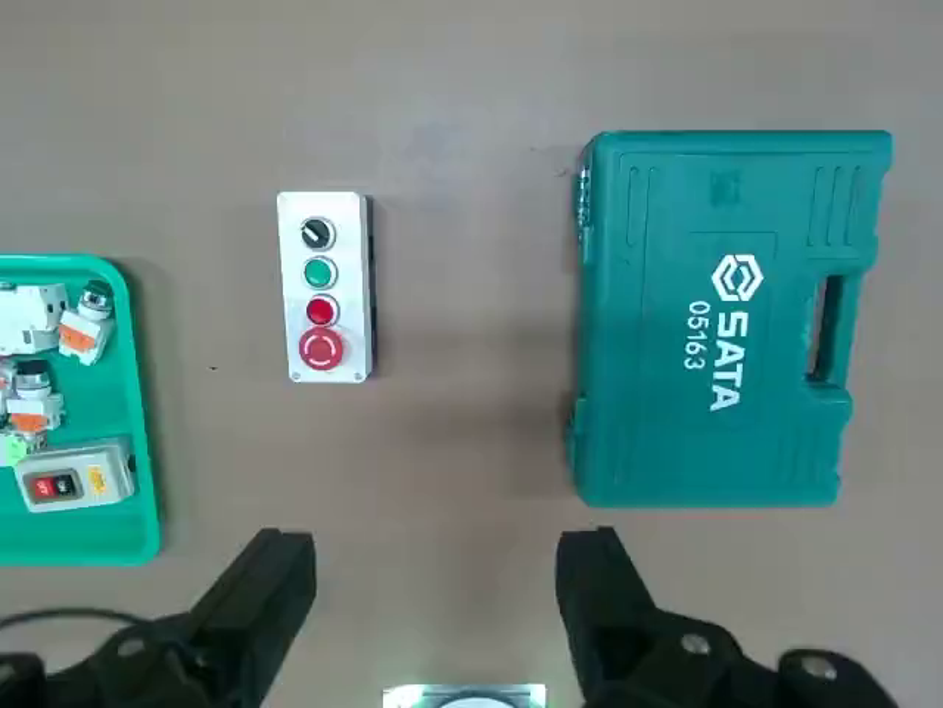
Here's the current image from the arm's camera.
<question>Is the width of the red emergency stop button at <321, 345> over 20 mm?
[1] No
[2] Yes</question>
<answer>[2] Yes</answer>
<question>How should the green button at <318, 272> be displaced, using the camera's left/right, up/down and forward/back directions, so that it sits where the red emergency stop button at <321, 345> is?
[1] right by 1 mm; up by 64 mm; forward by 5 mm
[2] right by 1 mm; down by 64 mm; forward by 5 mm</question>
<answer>[2] right by 1 mm; down by 64 mm; forward by 5 mm</answer>
